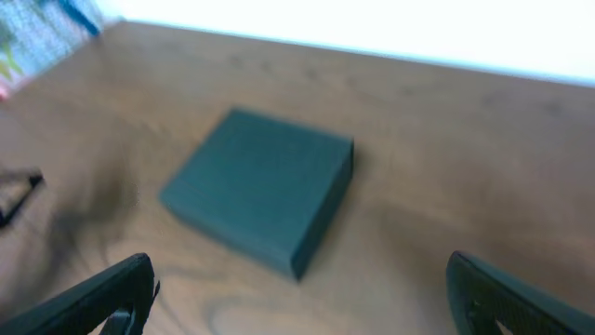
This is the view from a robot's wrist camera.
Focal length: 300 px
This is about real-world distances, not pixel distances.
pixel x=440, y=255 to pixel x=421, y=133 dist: 209 millimeters.
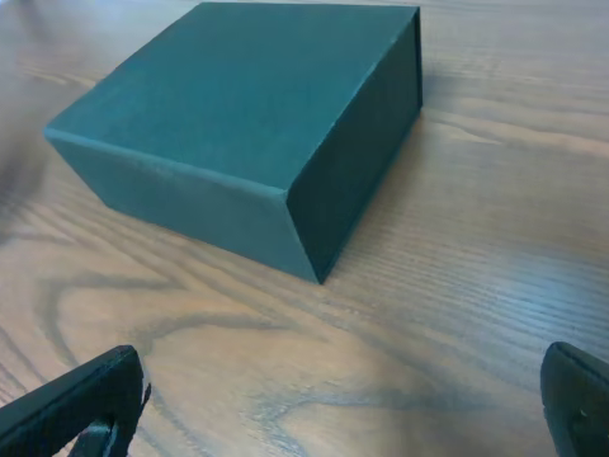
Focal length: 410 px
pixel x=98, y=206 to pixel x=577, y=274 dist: 353 millimeters.
